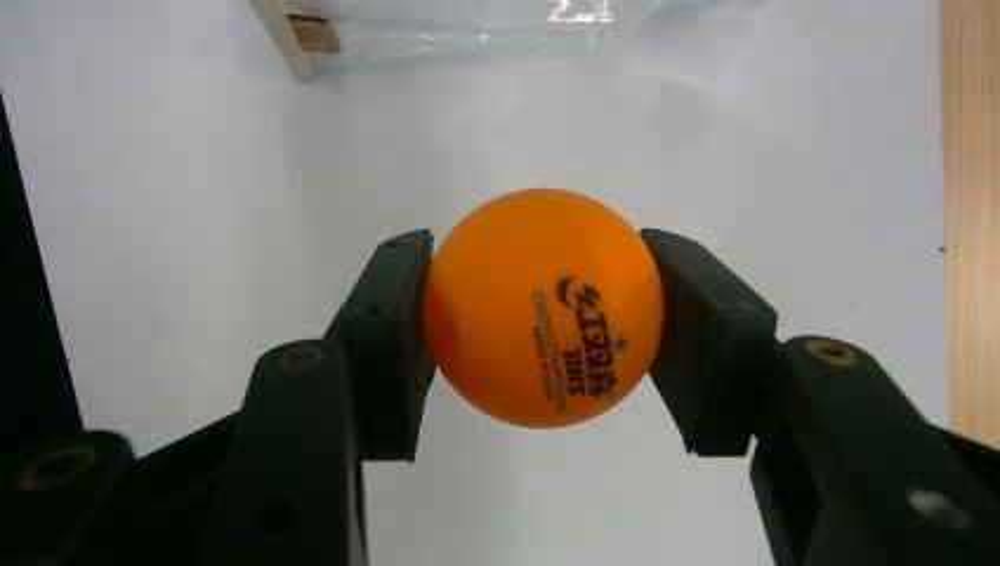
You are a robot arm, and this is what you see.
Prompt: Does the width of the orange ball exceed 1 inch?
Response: Yes.

